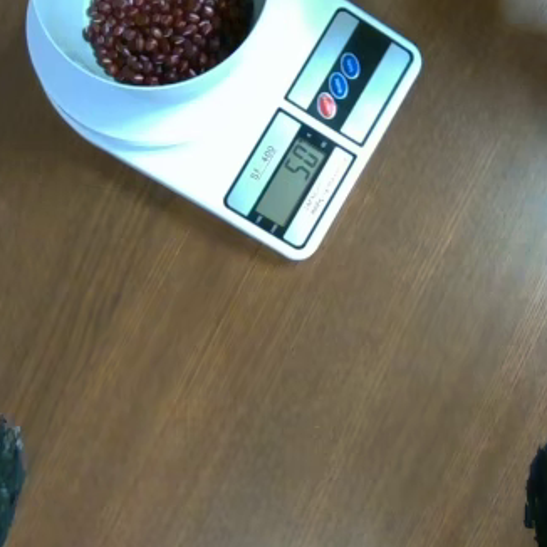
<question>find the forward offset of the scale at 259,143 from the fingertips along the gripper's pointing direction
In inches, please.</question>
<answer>About 10.0 in.</answer>
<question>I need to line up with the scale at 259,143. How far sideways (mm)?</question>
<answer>Left by 15 mm.</answer>
